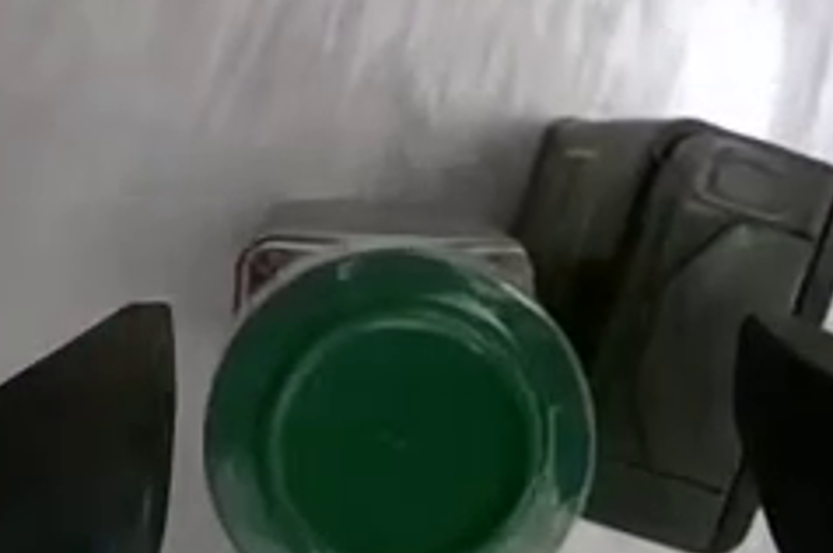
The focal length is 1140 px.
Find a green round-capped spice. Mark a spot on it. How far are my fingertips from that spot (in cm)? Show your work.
Where the fingertips would meet: pixel (465, 356), depth ≈ 10.9 cm
Green round-capped spice: pixel (393, 439), depth ≈ 11.5 cm
Forward = object depth - fingertip depth = 11.5 - 10.9 = 0.6 cm
Right of the fingertips ≈ -0.7 cm
Down from the fingertips ≈ 0.9 cm
Distance = √(forward² + right² + down²) = √(0.6² + (-0.7)² + 0.9²) = 1.3 cm
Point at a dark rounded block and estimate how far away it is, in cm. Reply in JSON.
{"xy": [698, 330], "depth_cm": 15.5}
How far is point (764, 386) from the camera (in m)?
0.101
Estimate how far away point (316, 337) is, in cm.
11.6
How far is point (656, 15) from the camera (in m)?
0.236
